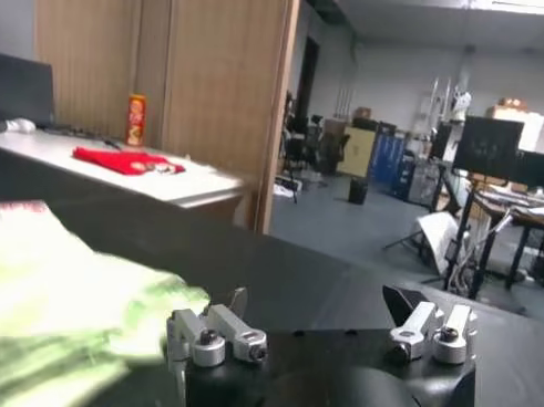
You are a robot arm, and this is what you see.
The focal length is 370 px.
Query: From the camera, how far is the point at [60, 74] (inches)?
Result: 76 inches
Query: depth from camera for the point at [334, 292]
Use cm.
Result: 53 centimeters
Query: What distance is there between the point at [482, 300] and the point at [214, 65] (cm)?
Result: 242 centimeters
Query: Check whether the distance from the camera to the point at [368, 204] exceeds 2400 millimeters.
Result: Yes
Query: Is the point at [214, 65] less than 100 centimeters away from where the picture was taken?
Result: No
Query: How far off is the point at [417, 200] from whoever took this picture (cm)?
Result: 610 centimeters
